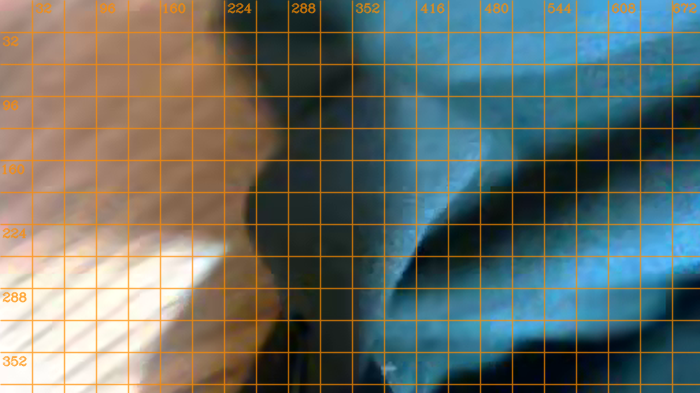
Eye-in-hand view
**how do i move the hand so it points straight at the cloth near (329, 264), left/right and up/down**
You'd go 0.4 centimetres to the right and 1.2 centimetres up.

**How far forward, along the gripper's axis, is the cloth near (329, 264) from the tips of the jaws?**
Around 0.6 centimetres forward.

